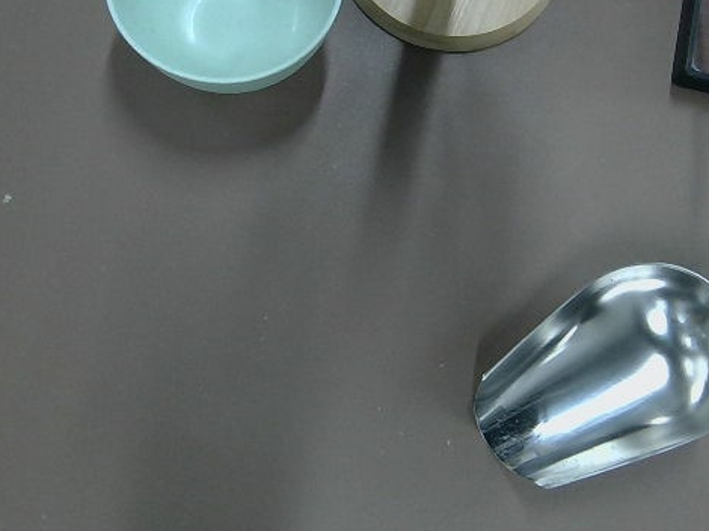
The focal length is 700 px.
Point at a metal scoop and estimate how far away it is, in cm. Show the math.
Pixel: (635, 368)
Edges: (635, 265), (696, 437)
Apparent size = sqrt((696 - 635)^2 + (437 - 265)^2) = 182 px
True size: about 9.6 cm
Depth = focal length * true size / apparent size = 700 * 9.6 / 182 = 36.9 cm
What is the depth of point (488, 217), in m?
0.427
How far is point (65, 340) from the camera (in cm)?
39.8
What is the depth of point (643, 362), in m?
0.387
